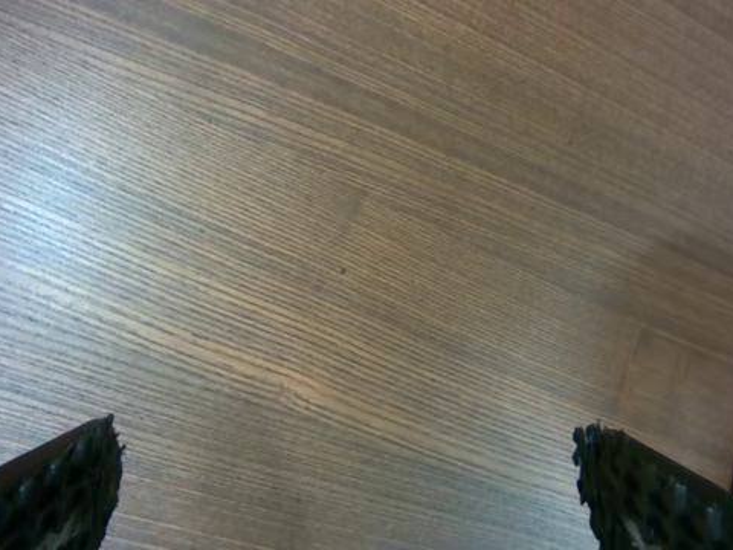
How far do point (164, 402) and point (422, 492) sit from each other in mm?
119

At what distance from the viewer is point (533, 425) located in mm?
239

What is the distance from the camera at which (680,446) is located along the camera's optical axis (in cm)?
26.1

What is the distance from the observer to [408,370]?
0.23 meters

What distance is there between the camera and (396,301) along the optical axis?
226 mm

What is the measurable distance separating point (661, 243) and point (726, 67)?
0.12 meters

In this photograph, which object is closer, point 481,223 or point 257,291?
point 257,291

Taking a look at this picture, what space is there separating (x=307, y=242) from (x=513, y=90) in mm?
132

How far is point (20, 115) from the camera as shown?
0.19 meters

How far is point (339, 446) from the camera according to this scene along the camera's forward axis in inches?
8.42

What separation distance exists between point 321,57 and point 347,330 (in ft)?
0.41

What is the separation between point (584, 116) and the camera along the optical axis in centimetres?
26.2

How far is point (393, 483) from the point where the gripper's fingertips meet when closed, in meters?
0.14

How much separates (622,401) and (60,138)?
0.29m

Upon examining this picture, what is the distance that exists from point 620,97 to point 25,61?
28.4 centimetres

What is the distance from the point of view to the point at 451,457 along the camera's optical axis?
0.744ft

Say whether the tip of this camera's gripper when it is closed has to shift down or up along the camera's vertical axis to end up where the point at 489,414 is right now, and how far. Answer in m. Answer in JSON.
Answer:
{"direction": "down", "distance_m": 0.032}

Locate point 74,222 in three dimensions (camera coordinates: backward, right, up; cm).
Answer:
(-19.4, -11.6, 2.1)

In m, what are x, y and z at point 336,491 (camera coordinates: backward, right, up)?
(-0.212, -0.013, -0.093)

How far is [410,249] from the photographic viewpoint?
230mm

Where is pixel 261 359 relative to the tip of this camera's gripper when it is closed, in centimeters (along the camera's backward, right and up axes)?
(-11.3, -4.2, -0.2)

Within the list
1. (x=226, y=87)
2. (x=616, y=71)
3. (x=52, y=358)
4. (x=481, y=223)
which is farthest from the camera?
(x=616, y=71)

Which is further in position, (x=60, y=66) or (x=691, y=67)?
(x=691, y=67)

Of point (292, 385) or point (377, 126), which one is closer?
point (292, 385)

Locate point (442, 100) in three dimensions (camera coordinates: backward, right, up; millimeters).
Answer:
(-241, 36, 85)

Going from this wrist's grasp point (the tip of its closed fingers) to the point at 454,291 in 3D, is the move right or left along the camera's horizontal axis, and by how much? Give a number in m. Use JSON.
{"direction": "right", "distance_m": 0.043}

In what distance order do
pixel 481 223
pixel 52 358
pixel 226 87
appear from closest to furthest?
pixel 52 358
pixel 226 87
pixel 481 223
